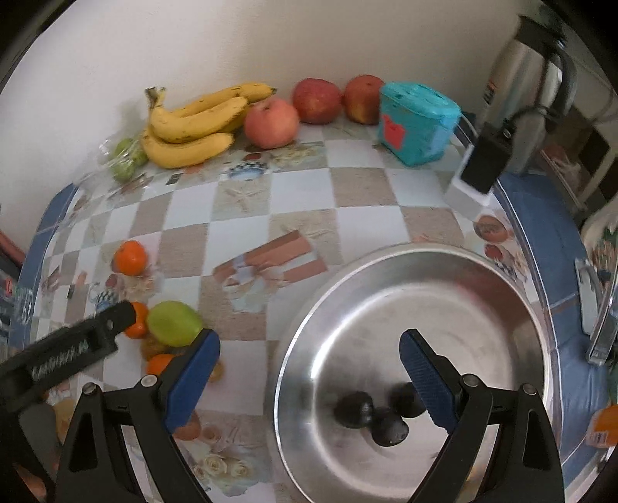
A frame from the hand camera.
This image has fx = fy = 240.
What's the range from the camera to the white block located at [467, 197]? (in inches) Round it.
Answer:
8 in
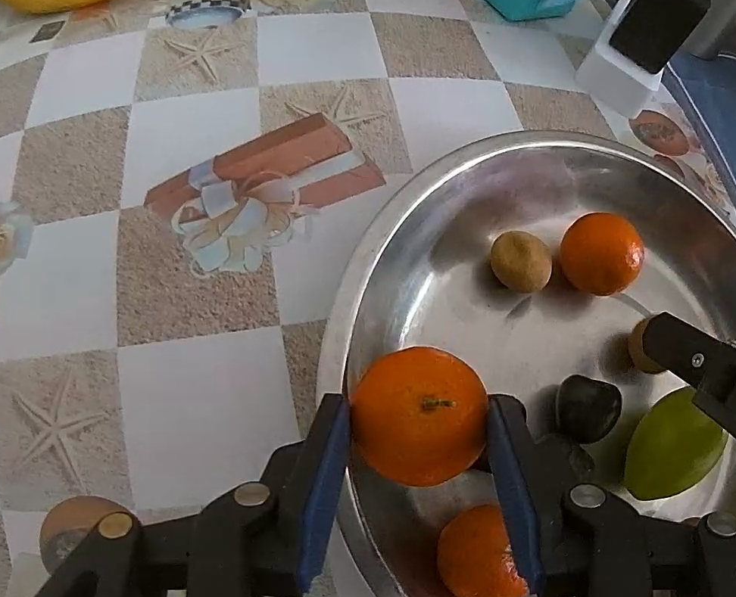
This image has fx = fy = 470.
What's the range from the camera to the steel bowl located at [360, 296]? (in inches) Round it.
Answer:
6 in
